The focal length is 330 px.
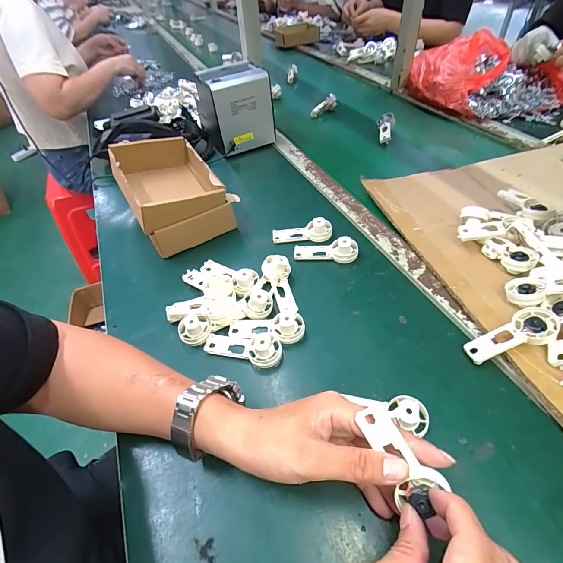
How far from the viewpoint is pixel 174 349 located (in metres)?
0.42

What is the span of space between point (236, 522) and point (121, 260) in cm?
41.3

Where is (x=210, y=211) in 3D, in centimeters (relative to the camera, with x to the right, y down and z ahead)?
(-11.0, -10.9, 51.9)

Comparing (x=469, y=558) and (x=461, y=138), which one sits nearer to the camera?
(x=469, y=558)

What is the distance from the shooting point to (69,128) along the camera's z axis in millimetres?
1022

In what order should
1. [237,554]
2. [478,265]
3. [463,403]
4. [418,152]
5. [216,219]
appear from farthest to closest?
[418,152], [216,219], [478,265], [463,403], [237,554]

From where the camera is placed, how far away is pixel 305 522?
286 mm

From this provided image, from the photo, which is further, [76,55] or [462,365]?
[76,55]

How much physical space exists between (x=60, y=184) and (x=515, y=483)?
1.42 meters

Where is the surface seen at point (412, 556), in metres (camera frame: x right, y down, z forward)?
(0.082, 0.172, 0.208)

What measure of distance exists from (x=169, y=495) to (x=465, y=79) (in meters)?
1.04

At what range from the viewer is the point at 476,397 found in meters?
0.34

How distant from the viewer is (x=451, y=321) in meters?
0.40

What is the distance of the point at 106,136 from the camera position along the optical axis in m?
0.76

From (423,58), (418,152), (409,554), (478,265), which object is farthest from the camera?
(423,58)

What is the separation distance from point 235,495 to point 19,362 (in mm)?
227

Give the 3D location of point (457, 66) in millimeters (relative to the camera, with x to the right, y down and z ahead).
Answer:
(450, -549, 850)

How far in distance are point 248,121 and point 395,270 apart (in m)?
0.46

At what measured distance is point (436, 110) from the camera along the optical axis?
0.89 metres

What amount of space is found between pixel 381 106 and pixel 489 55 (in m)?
0.30

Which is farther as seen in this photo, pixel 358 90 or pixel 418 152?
pixel 358 90

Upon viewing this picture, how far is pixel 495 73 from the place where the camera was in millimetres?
822

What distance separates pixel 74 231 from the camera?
128.2 centimetres
